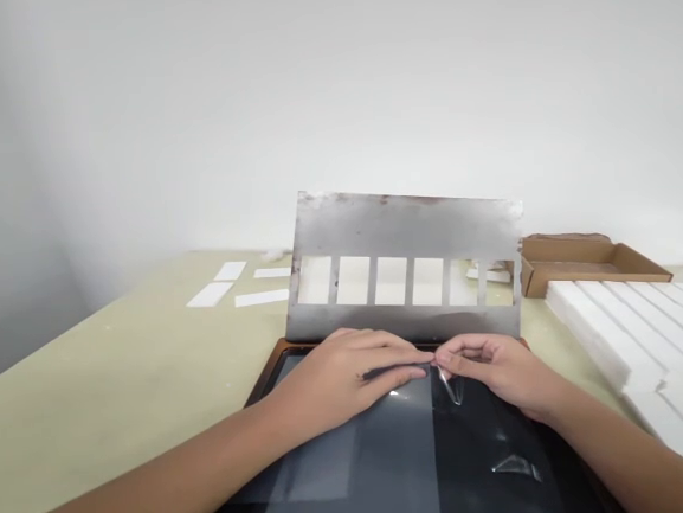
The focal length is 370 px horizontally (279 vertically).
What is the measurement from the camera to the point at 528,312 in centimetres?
55.4

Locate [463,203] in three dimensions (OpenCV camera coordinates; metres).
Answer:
(0.152, -0.088, 0.451)

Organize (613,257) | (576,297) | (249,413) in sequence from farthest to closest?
(613,257) → (576,297) → (249,413)

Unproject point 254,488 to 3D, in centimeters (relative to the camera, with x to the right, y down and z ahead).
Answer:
(-6.1, 23.1, 33.4)

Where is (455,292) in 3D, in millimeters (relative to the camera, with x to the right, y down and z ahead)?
(143, 62, 462)

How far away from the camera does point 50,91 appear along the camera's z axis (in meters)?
0.726

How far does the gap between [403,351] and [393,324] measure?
118 mm

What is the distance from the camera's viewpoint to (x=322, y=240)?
0.482 meters

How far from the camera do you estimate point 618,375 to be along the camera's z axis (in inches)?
14.99

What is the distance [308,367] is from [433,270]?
207 millimetres

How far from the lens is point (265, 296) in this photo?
630 millimetres

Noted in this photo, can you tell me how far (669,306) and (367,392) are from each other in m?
0.461

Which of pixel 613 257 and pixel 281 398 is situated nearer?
pixel 281 398

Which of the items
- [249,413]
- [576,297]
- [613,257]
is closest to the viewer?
[249,413]

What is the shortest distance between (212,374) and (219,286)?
237 millimetres

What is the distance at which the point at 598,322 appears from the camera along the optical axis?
17.35 inches

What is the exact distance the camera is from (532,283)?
0.568 metres

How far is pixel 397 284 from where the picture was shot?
47.3 cm

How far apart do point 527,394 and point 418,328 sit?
0.172 meters

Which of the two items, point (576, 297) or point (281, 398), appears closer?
point (281, 398)

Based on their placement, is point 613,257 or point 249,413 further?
point 613,257

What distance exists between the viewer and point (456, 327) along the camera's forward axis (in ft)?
1.520

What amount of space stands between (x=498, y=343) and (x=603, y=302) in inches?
9.82
